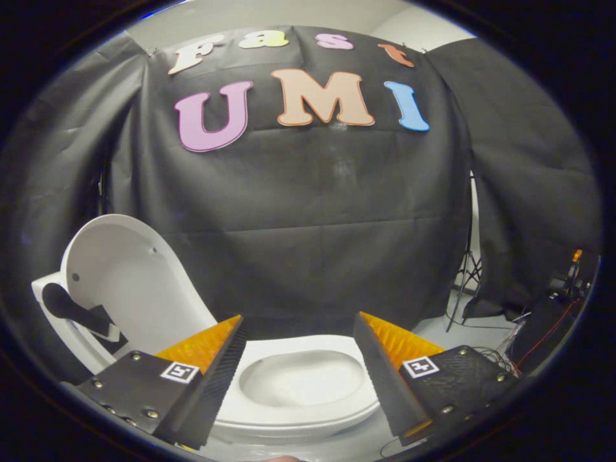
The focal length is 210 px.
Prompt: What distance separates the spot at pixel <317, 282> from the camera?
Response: Roughly 70.2 cm.

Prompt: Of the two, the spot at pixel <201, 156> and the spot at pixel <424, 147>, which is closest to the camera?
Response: The spot at pixel <201, 156>.

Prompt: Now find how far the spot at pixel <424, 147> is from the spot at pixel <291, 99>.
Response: Roughly 56.2 cm.

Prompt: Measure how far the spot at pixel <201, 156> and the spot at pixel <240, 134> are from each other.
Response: Roughly 16.0 cm.

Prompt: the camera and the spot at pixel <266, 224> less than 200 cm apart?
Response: Yes.

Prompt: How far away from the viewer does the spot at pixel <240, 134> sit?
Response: Roughly 61.6 cm.

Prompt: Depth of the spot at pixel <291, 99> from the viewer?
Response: Roughly 61.0 cm.

